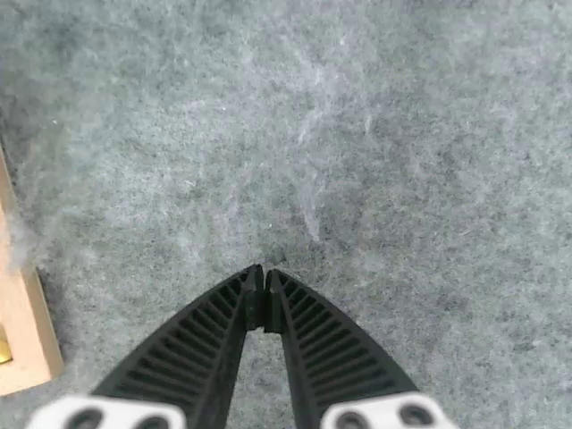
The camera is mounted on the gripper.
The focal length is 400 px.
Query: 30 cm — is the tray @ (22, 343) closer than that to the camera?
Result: Yes
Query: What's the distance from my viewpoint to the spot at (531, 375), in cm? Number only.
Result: 15.7
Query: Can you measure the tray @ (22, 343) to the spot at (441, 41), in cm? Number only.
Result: 18.2
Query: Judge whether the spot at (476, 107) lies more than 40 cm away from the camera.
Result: No
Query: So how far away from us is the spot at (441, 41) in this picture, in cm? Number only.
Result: 15.5
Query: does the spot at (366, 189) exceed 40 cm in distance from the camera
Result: No
